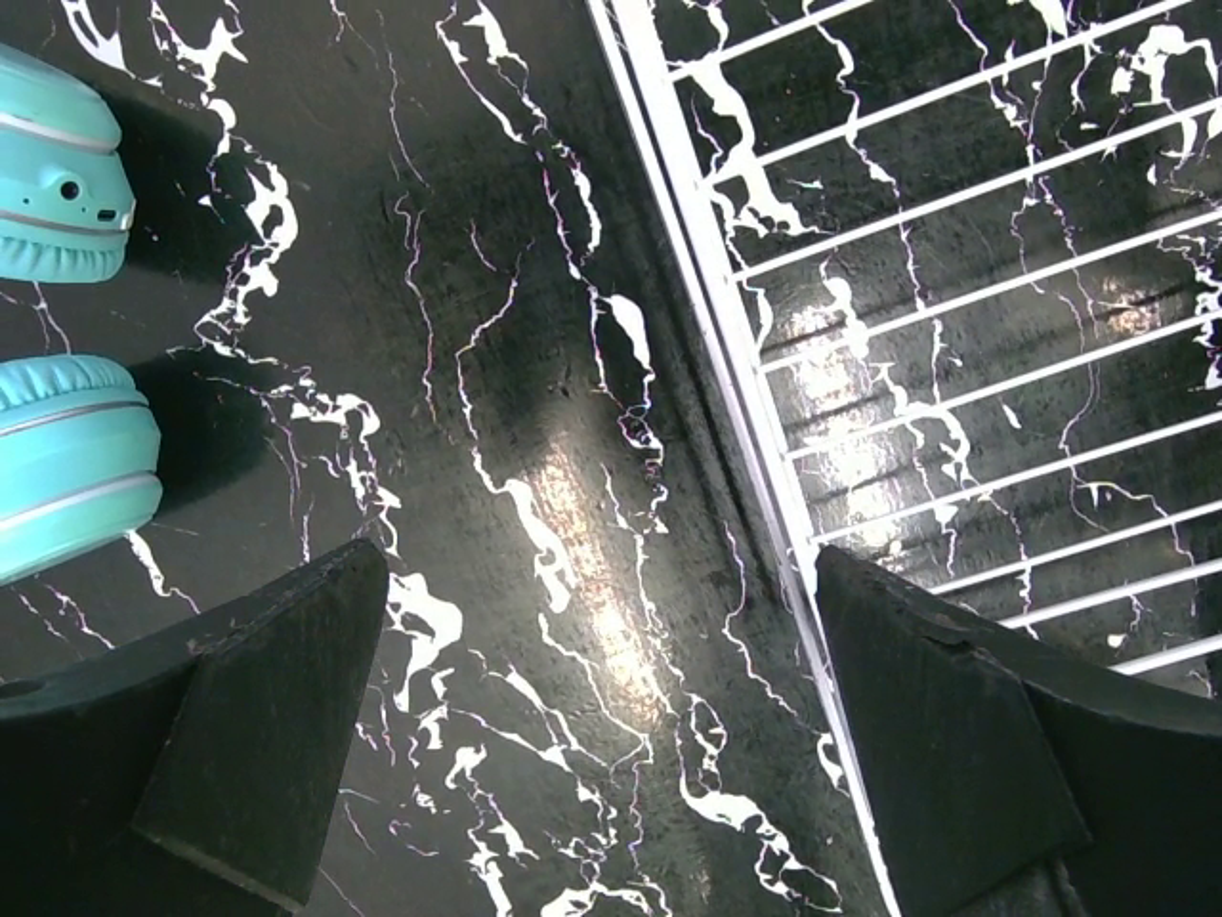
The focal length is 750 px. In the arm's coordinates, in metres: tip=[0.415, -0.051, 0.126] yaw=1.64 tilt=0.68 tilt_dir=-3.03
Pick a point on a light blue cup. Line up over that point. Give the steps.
Light blue cup: at (65, 191)
Going straight down, the gripper lands at: (616, 459)
Offset right in the picture ≈ -0.148 m
Offset up in the picture ≈ 0.079 m
Picture right, in the arm's axes = (cos(yaw), sin(yaw)) = (cos(1.64), sin(1.64)) = (-0.069, 0.998)
Picture up, in the arm's axes = (-sin(yaw), cos(yaw)) = (-0.998, -0.069)
Move = offset right × picture right + offset up × picture up = -0.148 × (-0.069, 0.998) + 0.079 × (-0.998, -0.069) = (-0.069, -0.153) m
New position = tip + move = (0.415, -0.051) + (-0.069, -0.153) = (0.346, -0.204) m
Length of the move = √((-0.069)² + (-0.153)²) = 0.168 m
Already lined up (within 0.02 m)? 0.168 ≥ 0.02, so no
